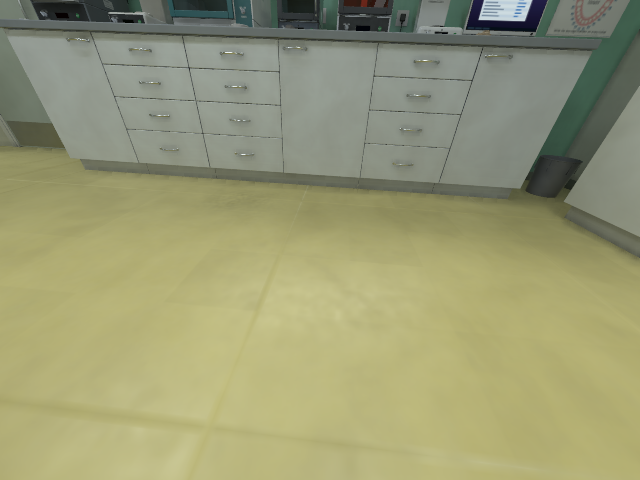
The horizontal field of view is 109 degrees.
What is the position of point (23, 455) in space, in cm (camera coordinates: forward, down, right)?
(41.1, 39.1, -53.8)

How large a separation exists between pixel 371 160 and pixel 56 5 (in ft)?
7.219

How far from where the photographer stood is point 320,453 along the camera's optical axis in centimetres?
43.1

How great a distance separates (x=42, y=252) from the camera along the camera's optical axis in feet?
2.982

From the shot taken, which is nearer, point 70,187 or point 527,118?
point 527,118

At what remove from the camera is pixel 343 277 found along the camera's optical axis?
858 mm

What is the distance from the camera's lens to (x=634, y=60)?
1.567m

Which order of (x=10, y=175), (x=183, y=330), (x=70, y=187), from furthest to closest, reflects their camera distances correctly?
(x=10, y=175) → (x=70, y=187) → (x=183, y=330)

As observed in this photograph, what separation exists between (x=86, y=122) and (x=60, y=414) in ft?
6.408

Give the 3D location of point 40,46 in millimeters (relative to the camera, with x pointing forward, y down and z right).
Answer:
(1365, -1167, -1686)

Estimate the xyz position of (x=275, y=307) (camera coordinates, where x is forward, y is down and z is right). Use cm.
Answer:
(72.3, 21.6, -14.2)

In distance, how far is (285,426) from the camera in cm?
46.4

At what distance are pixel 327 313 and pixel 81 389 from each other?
0.601 meters

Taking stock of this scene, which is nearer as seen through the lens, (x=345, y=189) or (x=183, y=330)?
(x=183, y=330)

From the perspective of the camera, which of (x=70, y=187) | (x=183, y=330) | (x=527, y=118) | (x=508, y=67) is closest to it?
(x=183, y=330)

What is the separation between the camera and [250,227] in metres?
1.151

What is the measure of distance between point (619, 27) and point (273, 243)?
108.70 inches

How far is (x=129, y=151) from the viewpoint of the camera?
1.658 m

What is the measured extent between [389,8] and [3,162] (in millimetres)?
3196

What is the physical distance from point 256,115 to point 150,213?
2.841ft

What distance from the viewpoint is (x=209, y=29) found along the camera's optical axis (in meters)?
1.239

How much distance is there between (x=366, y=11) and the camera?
1325 millimetres

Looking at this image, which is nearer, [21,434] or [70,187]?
[21,434]
